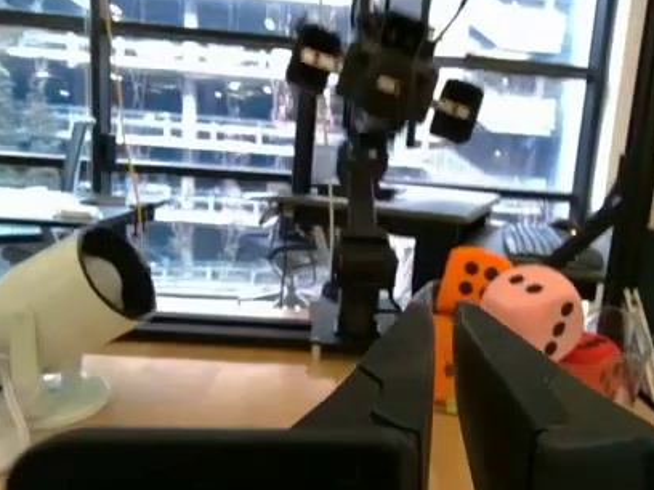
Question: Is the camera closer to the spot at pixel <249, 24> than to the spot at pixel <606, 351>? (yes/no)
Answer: no

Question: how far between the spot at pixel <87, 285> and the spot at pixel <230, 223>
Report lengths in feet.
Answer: roughly 8.8 feet

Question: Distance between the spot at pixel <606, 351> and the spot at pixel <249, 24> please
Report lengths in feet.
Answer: roughly 9.5 feet

